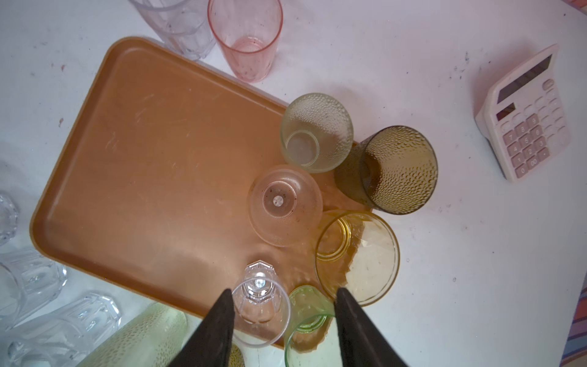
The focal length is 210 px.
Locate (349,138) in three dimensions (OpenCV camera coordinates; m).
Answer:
(0.068, -0.042, 0.206)

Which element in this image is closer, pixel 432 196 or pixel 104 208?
pixel 104 208

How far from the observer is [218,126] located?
269 millimetres

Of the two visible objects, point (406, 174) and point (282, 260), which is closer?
point (406, 174)

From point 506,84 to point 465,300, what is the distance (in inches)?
11.13

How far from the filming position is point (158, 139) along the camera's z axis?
262 millimetres

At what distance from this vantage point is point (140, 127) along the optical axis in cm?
26.0

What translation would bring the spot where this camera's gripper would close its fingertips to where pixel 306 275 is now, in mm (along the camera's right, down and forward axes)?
(35, 66, 182)

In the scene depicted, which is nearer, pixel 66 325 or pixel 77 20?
pixel 66 325

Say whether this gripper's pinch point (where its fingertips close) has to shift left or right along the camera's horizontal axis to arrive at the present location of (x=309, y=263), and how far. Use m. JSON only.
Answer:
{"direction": "right", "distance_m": 0.039}

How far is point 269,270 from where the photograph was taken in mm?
271

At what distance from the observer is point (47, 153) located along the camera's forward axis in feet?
0.83

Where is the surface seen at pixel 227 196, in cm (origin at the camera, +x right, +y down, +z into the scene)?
(-7.1, 1.6, 26.8)

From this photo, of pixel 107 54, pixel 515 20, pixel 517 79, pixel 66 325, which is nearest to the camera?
pixel 66 325

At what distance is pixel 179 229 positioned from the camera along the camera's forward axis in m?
0.26

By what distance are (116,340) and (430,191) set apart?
0.31 meters

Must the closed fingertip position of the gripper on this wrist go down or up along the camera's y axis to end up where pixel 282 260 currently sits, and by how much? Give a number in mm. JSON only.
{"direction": "down", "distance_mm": 46}

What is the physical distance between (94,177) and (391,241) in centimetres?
34.7

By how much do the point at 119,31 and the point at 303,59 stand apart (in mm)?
240

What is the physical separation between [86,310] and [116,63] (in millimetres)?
278

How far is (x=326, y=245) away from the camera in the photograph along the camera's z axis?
27.9cm

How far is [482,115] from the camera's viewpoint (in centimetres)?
29.1

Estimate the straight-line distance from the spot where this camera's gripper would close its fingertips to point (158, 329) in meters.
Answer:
0.19

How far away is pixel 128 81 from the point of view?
0.854ft

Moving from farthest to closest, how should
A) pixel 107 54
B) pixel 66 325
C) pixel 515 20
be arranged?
pixel 515 20 → pixel 107 54 → pixel 66 325

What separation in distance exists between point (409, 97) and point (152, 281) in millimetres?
419

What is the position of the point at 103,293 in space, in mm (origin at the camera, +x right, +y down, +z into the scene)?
(-222, 129, 257)
